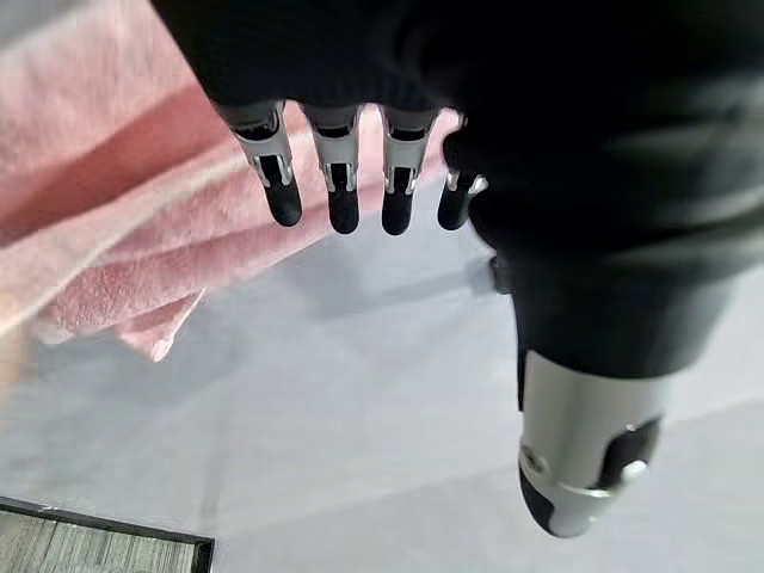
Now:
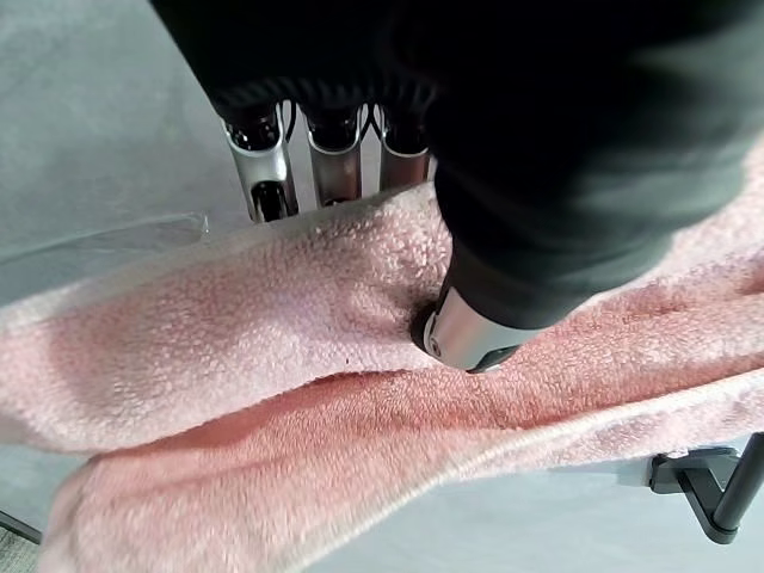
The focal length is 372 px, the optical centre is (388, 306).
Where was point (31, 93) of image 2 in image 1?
out of view
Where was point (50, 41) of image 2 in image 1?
out of view
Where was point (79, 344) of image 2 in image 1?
out of view
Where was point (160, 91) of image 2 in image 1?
out of view
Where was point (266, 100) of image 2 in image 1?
on the gripper
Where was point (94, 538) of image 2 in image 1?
out of view
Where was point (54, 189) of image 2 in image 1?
out of view
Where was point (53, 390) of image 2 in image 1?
out of view
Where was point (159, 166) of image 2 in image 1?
out of view
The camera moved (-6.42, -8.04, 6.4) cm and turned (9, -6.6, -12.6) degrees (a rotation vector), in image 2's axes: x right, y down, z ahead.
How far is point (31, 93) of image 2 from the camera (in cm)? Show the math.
Match in image 1: out of view, so can't triangulate
Depth by eye ≈ 19.1 cm
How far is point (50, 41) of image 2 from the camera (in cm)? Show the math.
Match in image 1: out of view, so can't triangulate
Depth by eye ≈ 17.6 cm
